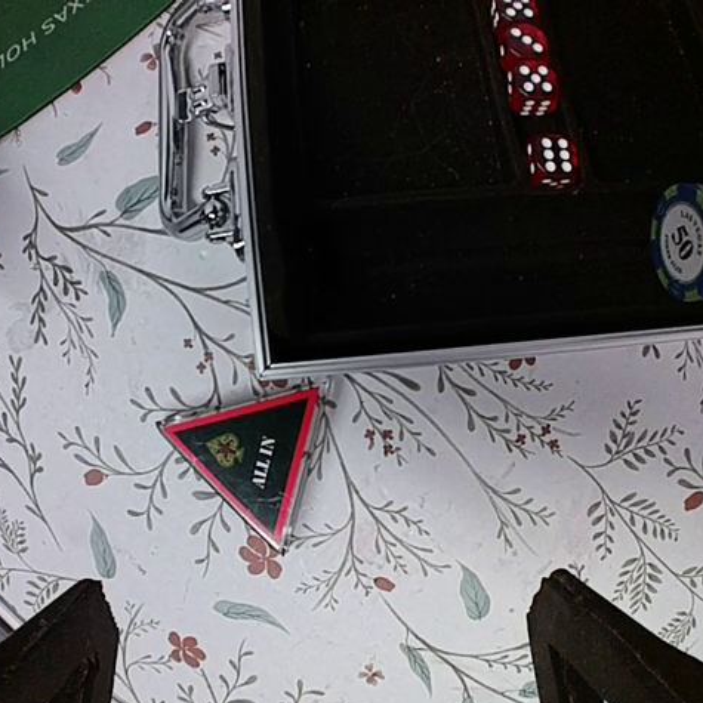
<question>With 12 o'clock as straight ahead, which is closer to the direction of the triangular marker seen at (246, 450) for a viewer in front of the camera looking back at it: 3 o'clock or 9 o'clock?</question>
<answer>3 o'clock</answer>
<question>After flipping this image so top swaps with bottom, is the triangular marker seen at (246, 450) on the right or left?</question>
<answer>Left</answer>
